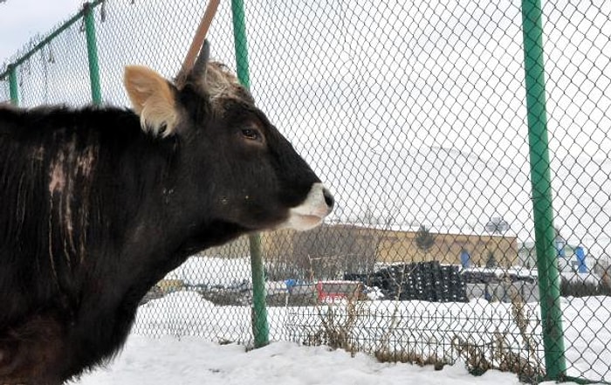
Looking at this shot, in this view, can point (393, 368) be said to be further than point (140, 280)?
Yes

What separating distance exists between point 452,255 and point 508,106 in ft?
4.17

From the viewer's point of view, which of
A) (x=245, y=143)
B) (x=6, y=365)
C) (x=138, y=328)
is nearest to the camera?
(x=6, y=365)

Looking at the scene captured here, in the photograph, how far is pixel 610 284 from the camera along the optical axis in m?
4.55

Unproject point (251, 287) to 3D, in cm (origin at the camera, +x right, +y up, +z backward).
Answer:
(-52, -92, -626)

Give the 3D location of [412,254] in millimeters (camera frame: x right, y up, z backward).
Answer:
(884, -512, -5344)

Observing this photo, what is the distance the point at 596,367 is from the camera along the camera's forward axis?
14.5 ft

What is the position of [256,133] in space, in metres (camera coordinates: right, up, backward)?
(-0.25, 0.30, -3.25)

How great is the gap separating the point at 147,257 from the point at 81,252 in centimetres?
30

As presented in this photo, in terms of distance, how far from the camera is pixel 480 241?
480cm

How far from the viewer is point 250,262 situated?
6.24 metres

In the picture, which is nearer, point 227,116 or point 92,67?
point 227,116

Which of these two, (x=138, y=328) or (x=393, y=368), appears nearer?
(x=393, y=368)

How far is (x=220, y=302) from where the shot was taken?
282 inches

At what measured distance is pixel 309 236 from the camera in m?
5.95

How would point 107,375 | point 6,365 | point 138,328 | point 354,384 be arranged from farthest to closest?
point 138,328
point 107,375
point 354,384
point 6,365

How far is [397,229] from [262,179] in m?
2.37

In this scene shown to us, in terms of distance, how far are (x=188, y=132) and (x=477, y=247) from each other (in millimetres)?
2632

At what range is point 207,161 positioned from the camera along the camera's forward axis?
3139mm

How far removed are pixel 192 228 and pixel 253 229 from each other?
1.06ft

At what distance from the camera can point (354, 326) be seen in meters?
5.45

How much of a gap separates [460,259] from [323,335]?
140cm

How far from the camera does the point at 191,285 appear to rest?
757 centimetres
